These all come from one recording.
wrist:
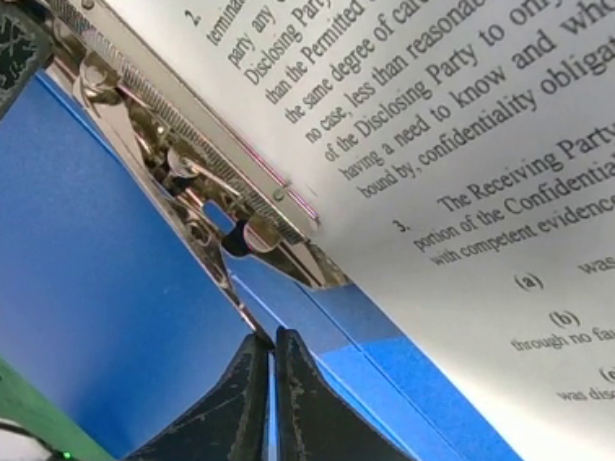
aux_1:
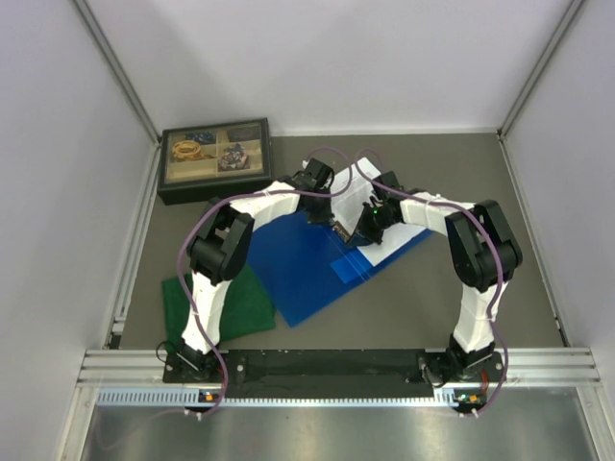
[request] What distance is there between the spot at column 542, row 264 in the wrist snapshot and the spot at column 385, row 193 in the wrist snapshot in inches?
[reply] It's about 1.1 in.
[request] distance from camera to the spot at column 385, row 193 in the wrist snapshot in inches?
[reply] Looks like 4.2 in.
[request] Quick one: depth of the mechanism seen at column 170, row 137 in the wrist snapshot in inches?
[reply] Somewhere near 5.2 in.
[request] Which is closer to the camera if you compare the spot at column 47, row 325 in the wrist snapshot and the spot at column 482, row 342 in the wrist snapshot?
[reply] Looks like the spot at column 482, row 342 in the wrist snapshot.
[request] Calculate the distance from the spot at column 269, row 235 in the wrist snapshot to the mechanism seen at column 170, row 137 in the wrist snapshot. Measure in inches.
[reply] That's roughly 1.1 in.
